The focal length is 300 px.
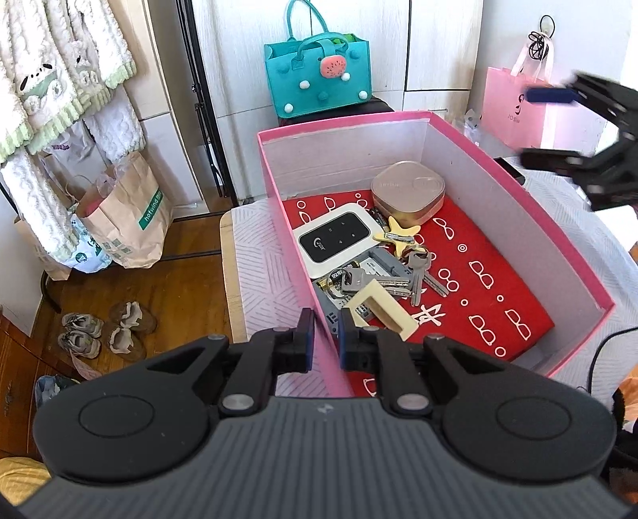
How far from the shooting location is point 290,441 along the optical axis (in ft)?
0.162

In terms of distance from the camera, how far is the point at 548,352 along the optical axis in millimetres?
205

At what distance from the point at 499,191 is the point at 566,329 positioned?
0.476 feet

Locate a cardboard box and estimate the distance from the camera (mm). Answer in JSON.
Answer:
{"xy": [518, 223], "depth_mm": 231}

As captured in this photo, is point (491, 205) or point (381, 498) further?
point (491, 205)

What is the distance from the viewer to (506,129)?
854mm

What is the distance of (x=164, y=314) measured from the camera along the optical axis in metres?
1.003

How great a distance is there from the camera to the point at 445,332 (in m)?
0.230

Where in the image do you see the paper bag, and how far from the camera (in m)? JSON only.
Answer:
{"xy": [132, 223], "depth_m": 0.834}

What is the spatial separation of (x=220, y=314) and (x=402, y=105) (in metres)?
1.061

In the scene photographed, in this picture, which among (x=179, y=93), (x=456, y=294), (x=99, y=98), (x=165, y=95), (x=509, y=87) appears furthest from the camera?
(x=179, y=93)

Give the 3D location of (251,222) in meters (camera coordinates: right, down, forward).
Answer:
(-0.084, -0.030, 0.344)

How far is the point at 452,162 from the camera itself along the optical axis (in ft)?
0.997

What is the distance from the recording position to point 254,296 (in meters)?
0.276

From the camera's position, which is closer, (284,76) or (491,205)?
(491,205)

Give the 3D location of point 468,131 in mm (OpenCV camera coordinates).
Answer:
(632, -499, 1109)

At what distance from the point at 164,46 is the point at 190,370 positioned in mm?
1165

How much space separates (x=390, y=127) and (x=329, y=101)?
1.889 feet

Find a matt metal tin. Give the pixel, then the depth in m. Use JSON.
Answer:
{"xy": [407, 191], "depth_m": 0.313}

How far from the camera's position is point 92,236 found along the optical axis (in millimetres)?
779
